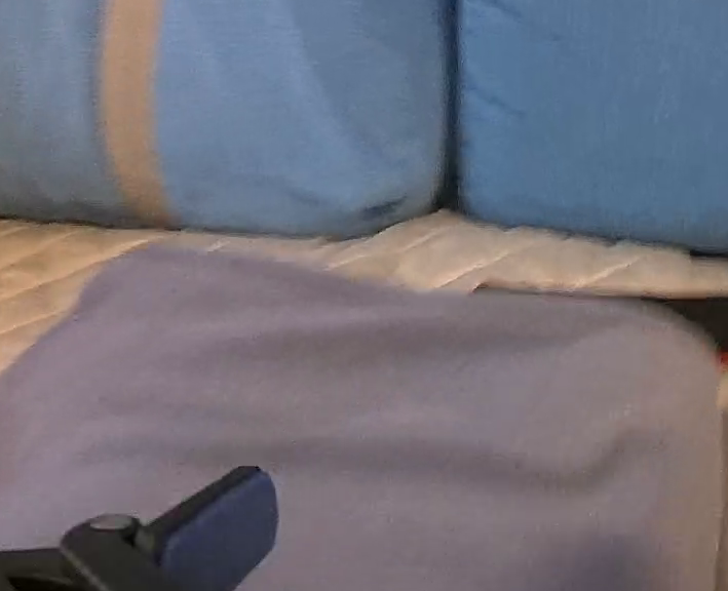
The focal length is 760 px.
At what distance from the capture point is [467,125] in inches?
16.33

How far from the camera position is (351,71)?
415 millimetres

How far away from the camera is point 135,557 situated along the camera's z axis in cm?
8.8

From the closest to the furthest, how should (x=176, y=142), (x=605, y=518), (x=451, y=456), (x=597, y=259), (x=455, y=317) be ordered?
(x=605, y=518)
(x=451, y=456)
(x=455, y=317)
(x=597, y=259)
(x=176, y=142)

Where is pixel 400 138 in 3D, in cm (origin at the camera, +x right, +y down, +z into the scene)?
(1.9, -8.7, 41.8)

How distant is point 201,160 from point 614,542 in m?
0.347

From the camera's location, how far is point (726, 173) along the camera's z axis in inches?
13.63

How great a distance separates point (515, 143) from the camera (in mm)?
395

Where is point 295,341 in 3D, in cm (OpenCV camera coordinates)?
(-2.5, 1.6, 27.9)

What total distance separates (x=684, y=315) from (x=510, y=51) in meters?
0.166

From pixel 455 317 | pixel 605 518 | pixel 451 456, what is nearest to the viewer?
pixel 605 518

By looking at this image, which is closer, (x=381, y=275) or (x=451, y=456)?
(x=451, y=456)

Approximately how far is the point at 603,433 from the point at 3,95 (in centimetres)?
45.9

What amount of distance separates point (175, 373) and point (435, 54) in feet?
0.788

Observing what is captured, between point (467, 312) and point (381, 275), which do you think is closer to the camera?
point (467, 312)

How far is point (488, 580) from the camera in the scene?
186mm

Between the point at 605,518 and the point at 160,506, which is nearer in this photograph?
the point at 605,518

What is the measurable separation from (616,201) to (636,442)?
0.651ft

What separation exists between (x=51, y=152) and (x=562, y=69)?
33.7 cm

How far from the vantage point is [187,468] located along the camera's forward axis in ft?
0.791

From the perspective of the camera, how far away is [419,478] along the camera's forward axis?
220mm

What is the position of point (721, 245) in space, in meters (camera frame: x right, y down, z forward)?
(0.183, -0.026, 0.364)

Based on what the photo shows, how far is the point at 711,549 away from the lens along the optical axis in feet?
0.577
